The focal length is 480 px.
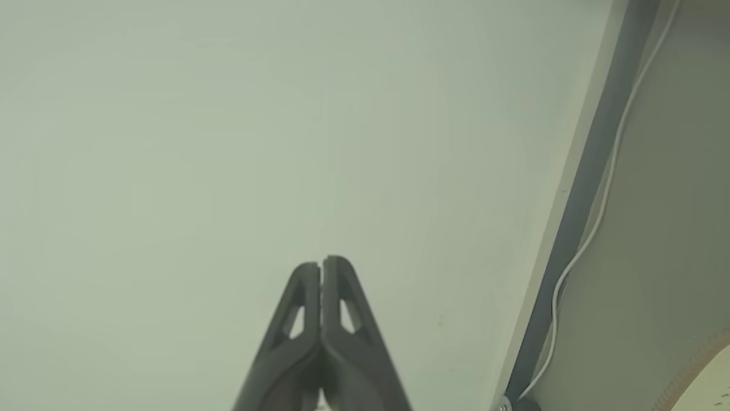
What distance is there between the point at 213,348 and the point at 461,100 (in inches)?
22.64

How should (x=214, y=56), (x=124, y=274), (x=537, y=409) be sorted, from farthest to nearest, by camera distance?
(x=537, y=409)
(x=124, y=274)
(x=214, y=56)

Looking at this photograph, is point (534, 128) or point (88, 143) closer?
point (88, 143)

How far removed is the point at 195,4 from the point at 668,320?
28.43 inches

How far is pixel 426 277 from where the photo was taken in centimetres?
82.9

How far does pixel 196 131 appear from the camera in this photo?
634mm

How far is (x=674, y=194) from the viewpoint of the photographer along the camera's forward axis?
0.653 meters

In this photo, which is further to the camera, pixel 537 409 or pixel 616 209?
pixel 537 409

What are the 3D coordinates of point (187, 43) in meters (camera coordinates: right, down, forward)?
(-0.221, -0.201, 0.582)

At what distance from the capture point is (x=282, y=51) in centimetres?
61.2

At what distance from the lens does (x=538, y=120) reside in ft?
2.415

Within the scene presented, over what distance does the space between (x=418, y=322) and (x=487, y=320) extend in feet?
0.439

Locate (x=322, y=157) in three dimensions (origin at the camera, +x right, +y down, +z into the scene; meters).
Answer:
(-0.064, -0.068, 0.690)

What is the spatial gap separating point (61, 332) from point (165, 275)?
0.692ft

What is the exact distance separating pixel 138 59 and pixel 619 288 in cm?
74.9

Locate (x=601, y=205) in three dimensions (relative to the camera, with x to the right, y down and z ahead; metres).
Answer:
(0.368, 0.001, 0.787)

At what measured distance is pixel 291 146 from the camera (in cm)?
67.2

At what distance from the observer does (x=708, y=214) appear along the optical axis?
23.61 inches

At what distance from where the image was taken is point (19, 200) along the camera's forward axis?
62.4 cm

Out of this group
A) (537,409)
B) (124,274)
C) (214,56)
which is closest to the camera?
(214,56)

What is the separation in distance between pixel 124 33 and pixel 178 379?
0.587m

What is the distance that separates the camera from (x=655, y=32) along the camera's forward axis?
682 millimetres

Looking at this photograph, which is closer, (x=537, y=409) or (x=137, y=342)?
(x=137, y=342)
